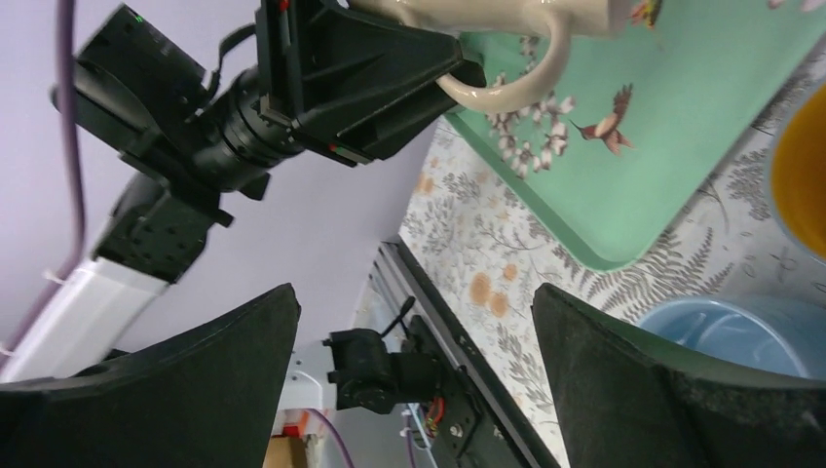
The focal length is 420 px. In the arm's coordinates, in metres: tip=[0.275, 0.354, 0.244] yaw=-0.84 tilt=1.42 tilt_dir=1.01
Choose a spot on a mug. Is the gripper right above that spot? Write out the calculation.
Mug: pixel (554, 19)
Spot straight below the gripper: (753, 335)
Gap right in the image ≈ 0.044 m (measured parallel to the ground, though from here the point appears left of the landing spot)
Gap up in the image ≈ 0.108 m
Image right, in the arm's axes = (cos(yaw), sin(yaw)) = (cos(-0.84), sin(-0.84)) = (0.667, -0.745)
Image up, in the arm's axes = (-sin(yaw), cos(yaw)) = (0.745, 0.667)
Move = gap right × image right + gap up × image up = 0.044 × (0.667, -0.745) + 0.108 × (0.745, 0.667) = (0.110, 0.039) m
New position = tip + move = (0.275, 0.354) + (0.110, 0.039) = (0.385, 0.393) m
Length of the move = √(0.110² + 0.039²) = 0.117 m
Lined up (within 0.02 m)? 0.117 ≥ 0.02, so no
